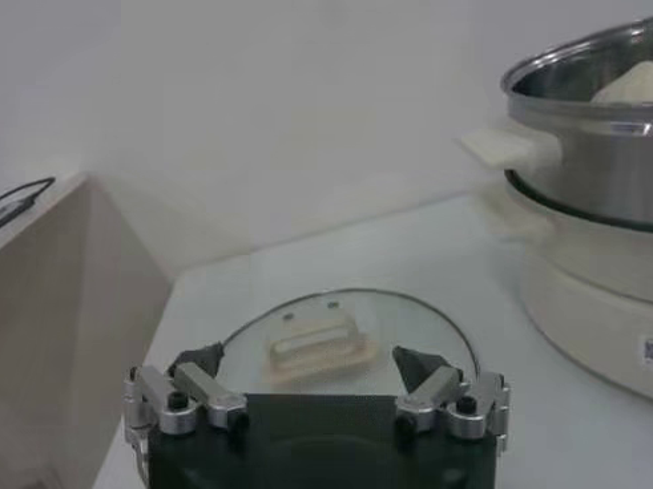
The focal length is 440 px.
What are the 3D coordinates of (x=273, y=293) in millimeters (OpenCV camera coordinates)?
(-72, 65, 583)

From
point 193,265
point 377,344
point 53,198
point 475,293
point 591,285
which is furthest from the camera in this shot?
point 193,265

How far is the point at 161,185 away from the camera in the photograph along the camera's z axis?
65.2 centimetres

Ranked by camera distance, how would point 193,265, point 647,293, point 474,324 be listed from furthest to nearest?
point 193,265 → point 474,324 → point 647,293

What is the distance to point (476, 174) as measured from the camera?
0.678 meters

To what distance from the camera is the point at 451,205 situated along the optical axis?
66.2 cm

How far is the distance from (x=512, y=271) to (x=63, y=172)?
2.076 feet

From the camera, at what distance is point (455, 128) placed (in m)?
0.643

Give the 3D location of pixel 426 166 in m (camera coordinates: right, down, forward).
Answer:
(0.147, -0.116, 0.666)

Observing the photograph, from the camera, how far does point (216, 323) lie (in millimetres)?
554

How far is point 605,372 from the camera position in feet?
1.132

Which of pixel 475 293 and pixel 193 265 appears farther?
pixel 193 265

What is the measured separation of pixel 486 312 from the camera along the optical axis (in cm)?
45.3

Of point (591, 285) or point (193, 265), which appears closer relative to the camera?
point (591, 285)

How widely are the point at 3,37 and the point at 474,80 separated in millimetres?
635

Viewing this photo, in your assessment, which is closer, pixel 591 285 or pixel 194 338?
pixel 591 285

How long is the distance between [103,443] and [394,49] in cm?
93.3

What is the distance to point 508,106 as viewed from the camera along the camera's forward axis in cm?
34.0

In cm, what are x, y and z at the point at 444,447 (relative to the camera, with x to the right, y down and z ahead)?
(3.7, 6.4, 14.0)

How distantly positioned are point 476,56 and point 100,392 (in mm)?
873

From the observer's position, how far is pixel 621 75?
0.415m

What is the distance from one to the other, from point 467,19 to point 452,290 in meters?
0.352

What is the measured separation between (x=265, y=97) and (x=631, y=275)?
0.476m
